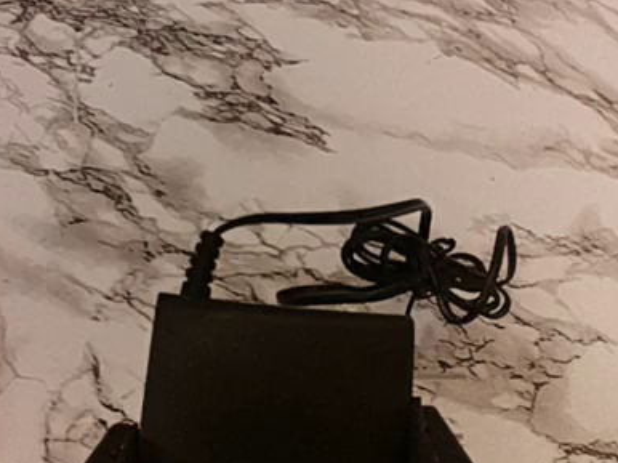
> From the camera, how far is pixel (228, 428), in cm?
Approximately 9.4 cm.
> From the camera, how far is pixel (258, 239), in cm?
Approximately 22.0 cm.
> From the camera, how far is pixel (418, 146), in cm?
Approximately 25.4 cm.
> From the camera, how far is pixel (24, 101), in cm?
Approximately 23.9 cm.
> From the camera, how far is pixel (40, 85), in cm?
Approximately 24.5 cm.
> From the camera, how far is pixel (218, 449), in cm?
Approximately 9.2 cm.
